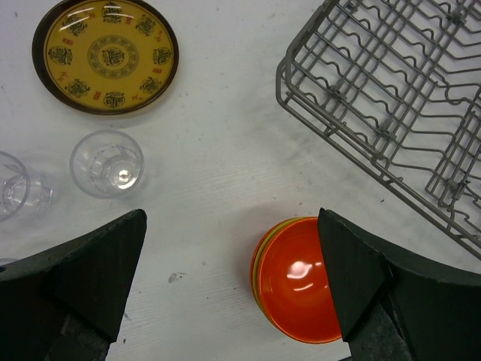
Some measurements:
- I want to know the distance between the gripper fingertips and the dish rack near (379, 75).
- approx. 14.3 inches
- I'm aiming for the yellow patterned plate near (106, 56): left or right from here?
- left
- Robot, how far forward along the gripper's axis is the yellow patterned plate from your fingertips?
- approx. 9.8 inches
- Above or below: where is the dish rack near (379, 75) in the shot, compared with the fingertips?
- above
